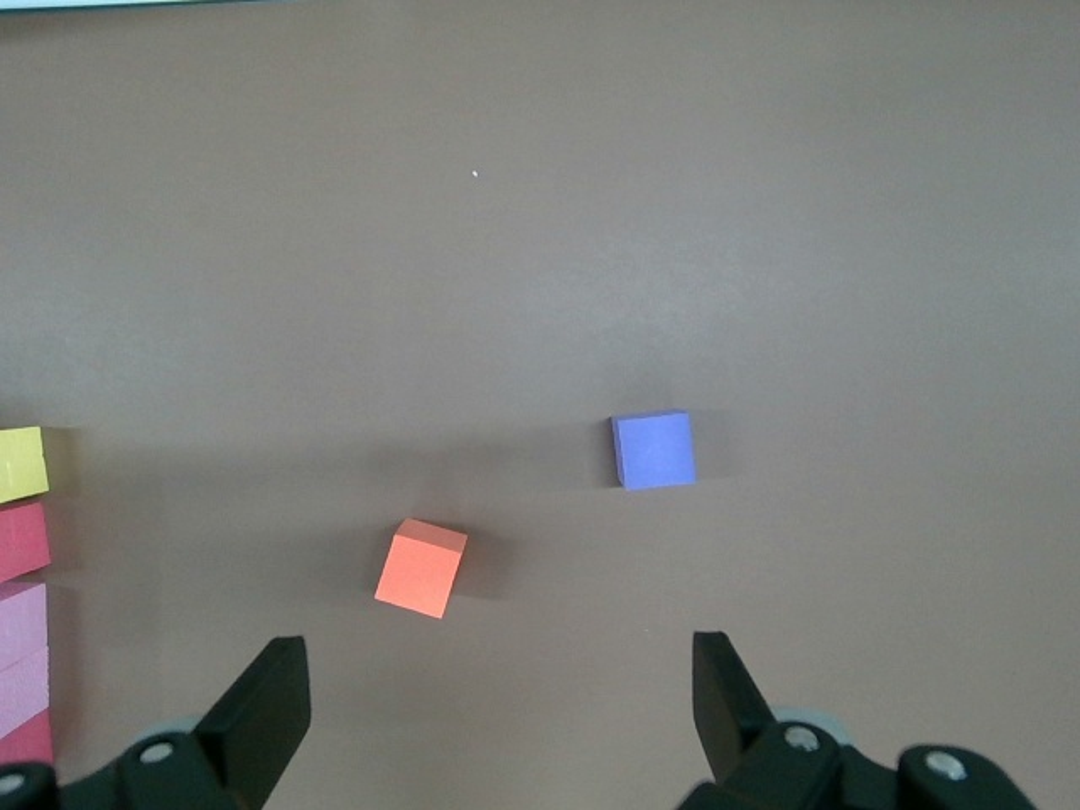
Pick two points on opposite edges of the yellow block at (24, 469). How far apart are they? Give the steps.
Real size ≈ 6.1 cm
Opposite edges: (24, 429), (24, 496)
Apparent size = 496 − 429 = 67 px
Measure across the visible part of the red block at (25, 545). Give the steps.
Real size ≈ 6.2 cm
Opposite edges: (25, 503), (25, 572)
Apparent size = 572 − 503 = 69 px
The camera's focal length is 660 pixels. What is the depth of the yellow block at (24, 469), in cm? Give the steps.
Depth = focal length × real size ÷ apparent size = 660 × 6.1 ÷ 67 = 60.1 cm
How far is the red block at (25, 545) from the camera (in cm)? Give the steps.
Depth = focal length × real size ÷ apparent size = 660 × 6.2 ÷ 69 = 59.3 cm
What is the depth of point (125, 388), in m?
0.602
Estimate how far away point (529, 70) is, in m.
0.581
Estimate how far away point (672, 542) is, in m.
0.609
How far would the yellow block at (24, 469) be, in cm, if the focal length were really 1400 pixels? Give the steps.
Depth = focal length × real size ÷ apparent size = 1400 × 6.1 ÷ 67 = 127.5 cm
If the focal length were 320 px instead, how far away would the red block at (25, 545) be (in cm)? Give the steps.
Depth = focal length × real size ÷ apparent size = 320 × 6.2 ÷ 69 = 28.8 cm
